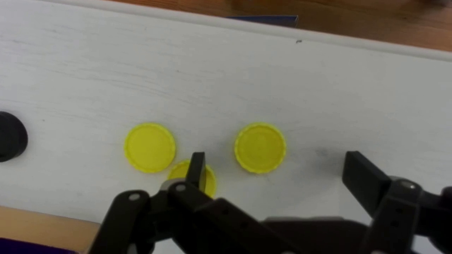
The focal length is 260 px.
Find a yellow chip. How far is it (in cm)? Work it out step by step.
Pixel: (260, 147)
Endpoints: (234, 147), (286, 147)
Apparent size = 286 - 234 = 52 px
Real size: about 3.2 cm
Distance from the camera = focal length * real size / apparent size = 260 * 3.2 / 52 = 16.0 cm
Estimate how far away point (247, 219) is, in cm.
8.7
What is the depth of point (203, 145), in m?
0.165
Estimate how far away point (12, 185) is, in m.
0.172
